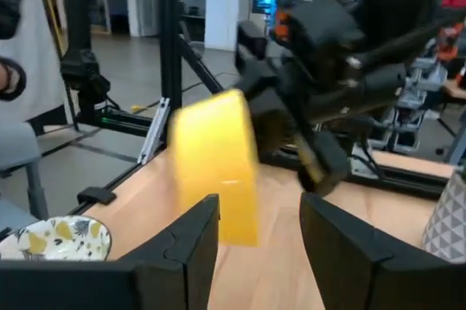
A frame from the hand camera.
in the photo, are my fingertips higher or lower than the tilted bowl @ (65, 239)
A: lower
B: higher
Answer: B
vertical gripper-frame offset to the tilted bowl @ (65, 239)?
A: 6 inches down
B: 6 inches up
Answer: A
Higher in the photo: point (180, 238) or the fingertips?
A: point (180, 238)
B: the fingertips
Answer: B
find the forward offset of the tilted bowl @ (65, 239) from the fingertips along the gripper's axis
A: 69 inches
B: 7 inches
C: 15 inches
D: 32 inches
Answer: B
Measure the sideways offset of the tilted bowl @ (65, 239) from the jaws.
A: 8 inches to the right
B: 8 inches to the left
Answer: B
